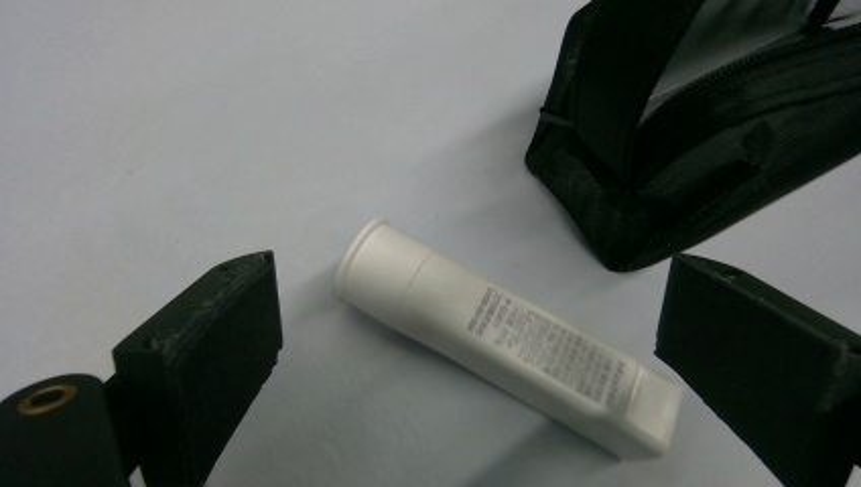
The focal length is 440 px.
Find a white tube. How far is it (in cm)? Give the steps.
Location: (508, 345)
Opposite edges: (348, 251), (672, 433)
Span in the image = √((672 - 348)² + (433 - 251)²) = 372 px
Physical span ≈ 9.1 cm
Distance from the camera = focal length · physical span / span in the image = 440 · 9.1 / 372 = 10.8 cm
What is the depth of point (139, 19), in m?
0.201
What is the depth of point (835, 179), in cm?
17.3
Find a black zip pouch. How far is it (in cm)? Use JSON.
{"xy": [691, 132], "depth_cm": 10.0}
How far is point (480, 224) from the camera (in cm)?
15.3
